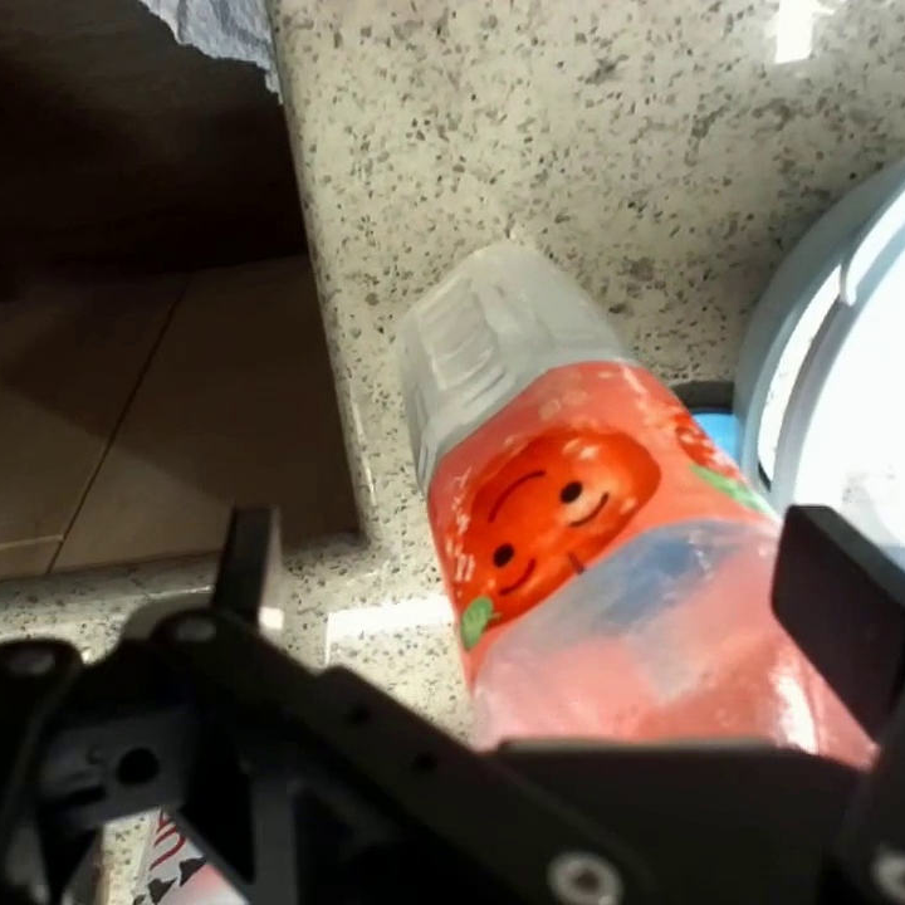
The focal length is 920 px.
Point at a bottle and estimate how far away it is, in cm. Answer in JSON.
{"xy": [605, 529], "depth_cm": 19.2}
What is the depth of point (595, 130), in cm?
36.7
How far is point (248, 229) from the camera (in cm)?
119.7
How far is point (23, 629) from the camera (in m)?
0.46
